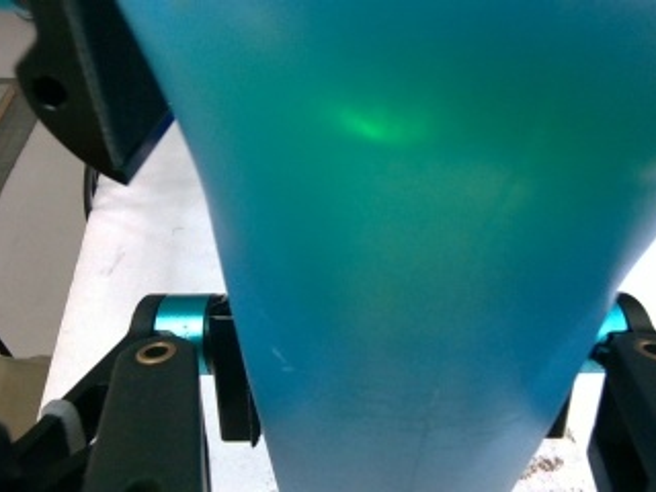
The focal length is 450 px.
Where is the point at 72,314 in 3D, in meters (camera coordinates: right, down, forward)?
(-0.144, 0.039, 0.250)

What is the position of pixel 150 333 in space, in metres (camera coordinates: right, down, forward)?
(-0.033, 0.016, 0.082)

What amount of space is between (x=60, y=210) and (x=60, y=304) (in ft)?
0.99

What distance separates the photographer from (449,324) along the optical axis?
0.06 m

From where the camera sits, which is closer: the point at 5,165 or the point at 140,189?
the point at 140,189

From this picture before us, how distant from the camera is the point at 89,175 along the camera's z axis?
0.996ft

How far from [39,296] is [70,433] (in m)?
1.13

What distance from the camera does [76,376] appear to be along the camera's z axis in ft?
0.75

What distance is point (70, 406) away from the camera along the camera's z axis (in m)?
0.07

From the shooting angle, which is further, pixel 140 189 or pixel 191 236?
pixel 140 189

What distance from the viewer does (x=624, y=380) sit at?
0.220 feet

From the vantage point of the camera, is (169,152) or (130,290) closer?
(130,290)

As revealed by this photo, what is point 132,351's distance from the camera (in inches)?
2.82

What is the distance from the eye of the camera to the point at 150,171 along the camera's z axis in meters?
0.32

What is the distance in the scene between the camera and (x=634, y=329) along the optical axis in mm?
80

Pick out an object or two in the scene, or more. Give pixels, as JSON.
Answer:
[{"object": "bottle", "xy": [429, 206]}]

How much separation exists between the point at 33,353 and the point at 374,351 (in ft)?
3.56
